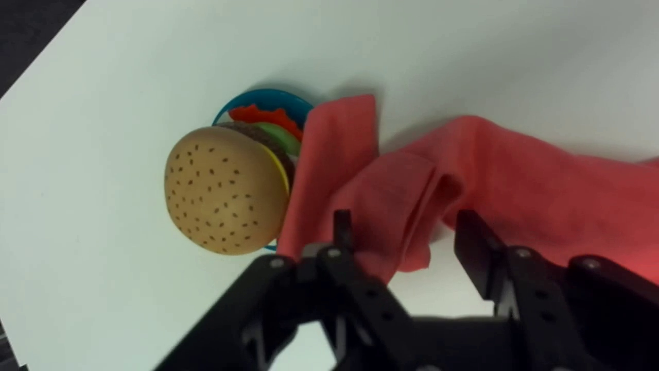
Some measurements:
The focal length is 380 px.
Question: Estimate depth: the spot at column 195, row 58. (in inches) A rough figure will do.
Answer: around 9 in

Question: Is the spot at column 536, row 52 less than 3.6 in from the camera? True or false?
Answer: false

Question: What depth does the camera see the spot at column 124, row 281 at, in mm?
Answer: around 314 mm

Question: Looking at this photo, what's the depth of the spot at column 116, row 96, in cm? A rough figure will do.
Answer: around 27 cm

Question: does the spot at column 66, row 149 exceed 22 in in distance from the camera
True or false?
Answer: false

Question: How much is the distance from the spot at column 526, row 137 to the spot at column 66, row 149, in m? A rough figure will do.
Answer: around 0.34 m

